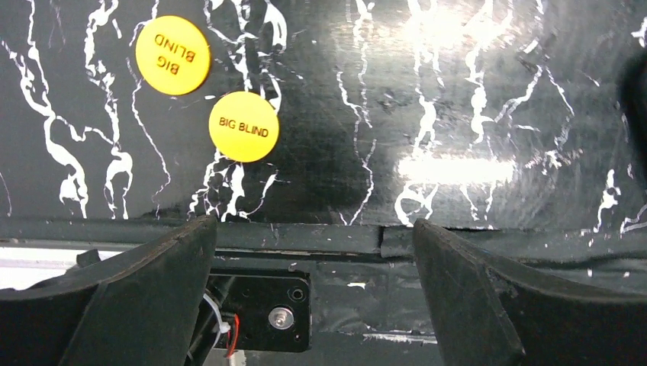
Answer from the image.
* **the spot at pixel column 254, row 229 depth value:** 258 millimetres
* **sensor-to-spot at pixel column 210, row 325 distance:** 240 millimetres
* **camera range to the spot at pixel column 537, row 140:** 220 millimetres
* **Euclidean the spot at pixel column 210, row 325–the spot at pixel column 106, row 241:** 110 millimetres
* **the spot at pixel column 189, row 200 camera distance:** 246 millimetres
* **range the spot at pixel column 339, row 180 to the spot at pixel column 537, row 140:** 136 millimetres
